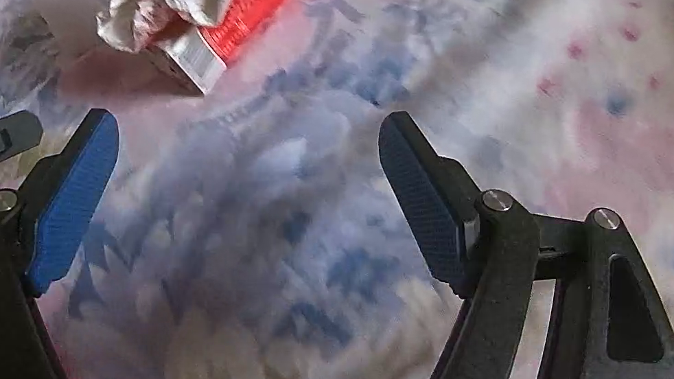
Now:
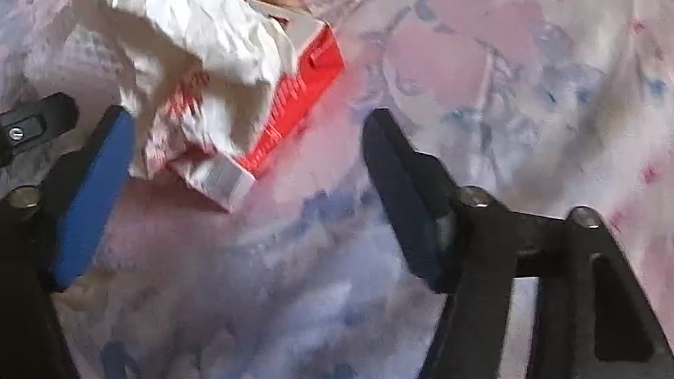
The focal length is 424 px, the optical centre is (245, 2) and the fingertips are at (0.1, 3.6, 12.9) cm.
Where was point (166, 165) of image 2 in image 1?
[150, 42]
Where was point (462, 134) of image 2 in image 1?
[401, 18]
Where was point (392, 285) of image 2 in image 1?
[342, 140]
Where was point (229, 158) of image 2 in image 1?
[202, 39]
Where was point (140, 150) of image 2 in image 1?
[128, 24]
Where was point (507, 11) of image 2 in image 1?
out of view
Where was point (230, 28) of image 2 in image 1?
out of view
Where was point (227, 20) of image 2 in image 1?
out of view
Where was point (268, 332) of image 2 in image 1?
[233, 190]
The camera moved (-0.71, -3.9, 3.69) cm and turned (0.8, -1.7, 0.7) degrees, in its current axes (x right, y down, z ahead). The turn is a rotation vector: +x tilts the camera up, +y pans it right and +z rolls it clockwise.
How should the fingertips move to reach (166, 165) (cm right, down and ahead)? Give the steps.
Match in image 1: (150, 42)
Lens distortion: too large to triangulate
Depth ≈ 14.5 cm
Right of the camera ≈ -2.9 cm
Down from the camera ≈ 6.0 cm
Offset = (right, down, depth) - fingertips = (-2.9, 6.0, 14.5) - (0.1, 3.6, 12.9) = (-3.0, 2.4, 1.6) cm
Between the fingers? no
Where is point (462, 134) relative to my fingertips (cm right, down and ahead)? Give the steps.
Match in image 1: (401, 18)
Lens distortion: too large to triangulate
Depth ≈ 13.4 cm
Right of the camera ≈ 7.9 cm
Down from the camera ≈ 4.8 cm
Offset = (right, down, depth) - fingertips = (7.9, 4.8, 13.4) - (0.1, 3.6, 12.9) = (7.8, 1.2, 0.5) cm
Between the fingers? no
